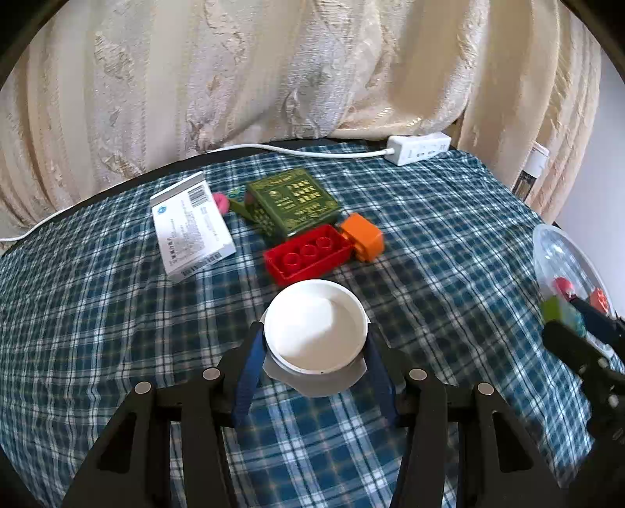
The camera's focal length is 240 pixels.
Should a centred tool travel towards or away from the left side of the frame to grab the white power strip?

away from

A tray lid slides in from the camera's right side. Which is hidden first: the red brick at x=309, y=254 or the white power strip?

the white power strip

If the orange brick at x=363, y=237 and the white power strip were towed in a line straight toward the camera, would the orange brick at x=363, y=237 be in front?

yes

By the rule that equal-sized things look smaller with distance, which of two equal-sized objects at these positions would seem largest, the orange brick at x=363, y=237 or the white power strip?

the orange brick

